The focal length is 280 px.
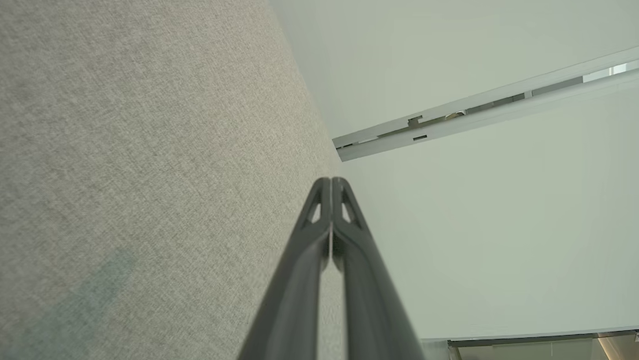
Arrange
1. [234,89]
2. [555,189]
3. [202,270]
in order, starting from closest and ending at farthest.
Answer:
[202,270], [234,89], [555,189]

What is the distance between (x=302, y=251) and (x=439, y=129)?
0.70 metres

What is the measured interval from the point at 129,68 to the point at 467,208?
84.2cm

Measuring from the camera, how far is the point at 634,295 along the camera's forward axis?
0.78m

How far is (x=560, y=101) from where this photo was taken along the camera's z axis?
590 mm

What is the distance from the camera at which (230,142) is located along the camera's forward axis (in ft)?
0.73

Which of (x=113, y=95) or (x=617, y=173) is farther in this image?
(x=617, y=173)

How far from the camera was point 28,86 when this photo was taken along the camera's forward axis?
0.382ft

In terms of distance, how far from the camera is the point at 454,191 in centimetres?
77.5

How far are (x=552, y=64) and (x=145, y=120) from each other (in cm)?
73.4

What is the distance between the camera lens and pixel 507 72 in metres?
0.58

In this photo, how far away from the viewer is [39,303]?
10.9 centimetres

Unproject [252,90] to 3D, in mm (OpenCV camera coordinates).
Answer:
(-64, -86, 265)

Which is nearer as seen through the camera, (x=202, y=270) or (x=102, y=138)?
(x=102, y=138)

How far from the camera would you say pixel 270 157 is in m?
0.27

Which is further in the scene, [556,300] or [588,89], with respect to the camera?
[556,300]

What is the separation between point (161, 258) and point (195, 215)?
0.03 m

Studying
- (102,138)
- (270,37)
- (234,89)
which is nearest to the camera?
(102,138)

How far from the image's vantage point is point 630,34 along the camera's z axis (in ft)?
1.60

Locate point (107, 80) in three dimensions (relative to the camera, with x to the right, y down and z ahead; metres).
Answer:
(-0.114, -0.054, 0.148)

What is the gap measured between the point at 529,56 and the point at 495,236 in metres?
0.51

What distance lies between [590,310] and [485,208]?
1.626ft

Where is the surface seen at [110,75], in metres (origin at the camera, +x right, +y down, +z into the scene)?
(-0.114, -0.057, 0.149)
